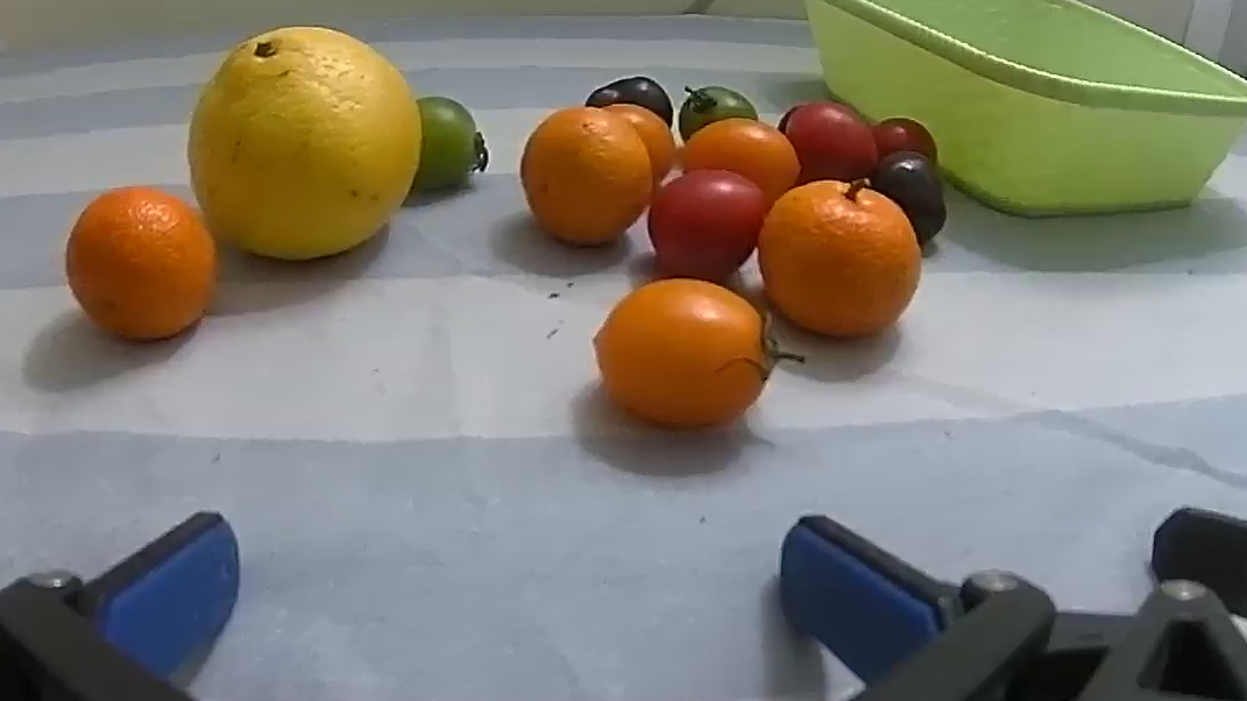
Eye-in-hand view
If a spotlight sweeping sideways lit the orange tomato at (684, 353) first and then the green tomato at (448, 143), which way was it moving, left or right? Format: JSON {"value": "left"}
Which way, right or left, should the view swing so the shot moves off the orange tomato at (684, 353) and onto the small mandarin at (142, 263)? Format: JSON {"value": "left"}
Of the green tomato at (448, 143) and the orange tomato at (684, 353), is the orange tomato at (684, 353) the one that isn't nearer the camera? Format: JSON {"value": "no"}
